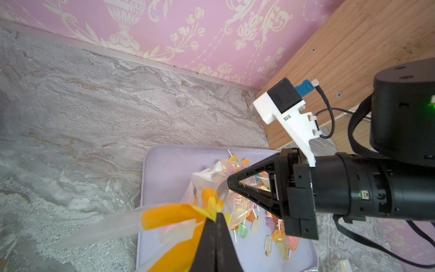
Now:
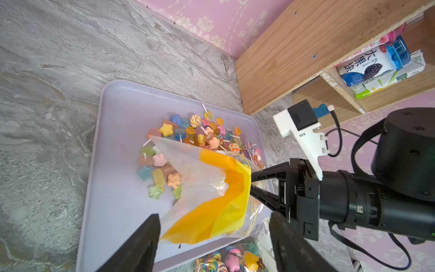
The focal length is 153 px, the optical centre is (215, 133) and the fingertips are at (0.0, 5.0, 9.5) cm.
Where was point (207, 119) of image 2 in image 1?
[233, 163]
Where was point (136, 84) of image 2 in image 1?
[169, 145]
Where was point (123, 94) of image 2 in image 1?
[160, 155]
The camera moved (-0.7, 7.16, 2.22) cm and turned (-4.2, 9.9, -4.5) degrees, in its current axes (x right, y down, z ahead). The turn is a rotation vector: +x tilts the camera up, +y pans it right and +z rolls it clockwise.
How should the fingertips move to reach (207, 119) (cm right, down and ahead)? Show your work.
In image 1: (233, 163)
Lens distortion: small, but non-square pixels can throw off triangulation
Estimated depth ≈ 35.0 cm
Right of the camera ≈ -1.8 cm
Down from the camera ≈ -3.0 cm
From the fingertips = (right, down, depth) − fingertips = (-1.8, -3.0, 35.0) − (0.0, 5.0, 9.5) = (-1.8, -8.0, 25.5) cm
Between the fingers? no
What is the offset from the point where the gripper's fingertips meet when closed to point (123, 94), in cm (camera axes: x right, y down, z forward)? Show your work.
In image 1: (160, 155)
Lens distortion: small, but non-square pixels can throw off triangulation
Estimated depth ≈ 25.9 cm
Right of the camera ≈ -15.6 cm
Down from the camera ≈ -6.2 cm
From the fingertips = (right, down, depth) − fingertips = (-15.6, -6.2, 25.9) − (0.0, 5.0, 9.5) = (-15.6, -11.2, 16.4) cm
Between the fingers? no
